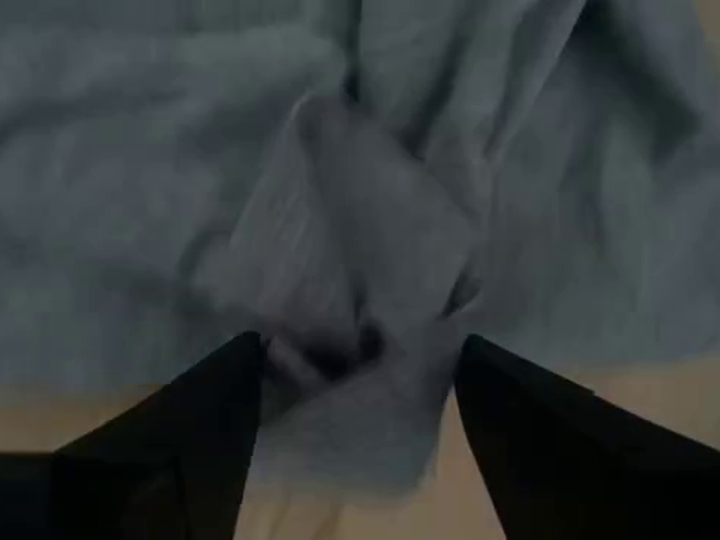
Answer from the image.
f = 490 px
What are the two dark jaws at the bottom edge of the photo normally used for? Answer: Gripping and holding things
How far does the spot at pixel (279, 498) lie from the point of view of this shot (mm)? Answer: Looks like 136 millimeters.
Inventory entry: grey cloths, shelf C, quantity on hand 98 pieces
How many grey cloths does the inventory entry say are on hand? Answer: The entry lists 98 pieces on hand.
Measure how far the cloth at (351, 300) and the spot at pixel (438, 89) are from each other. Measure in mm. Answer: Somewhere around 58 millimeters.
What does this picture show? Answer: It shows a rumpled grey piece of fabric on a pale brown surface, with a gripper's two dark fingers near its lower edge.
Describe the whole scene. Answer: A crumpled grey cloth is spread over a light tan surface that looks like wood. The middle of the cloth is bunched into folds, and two black gripper fingers reach in from the bottom corners. The lighting is dim and the picture is a little blurry.
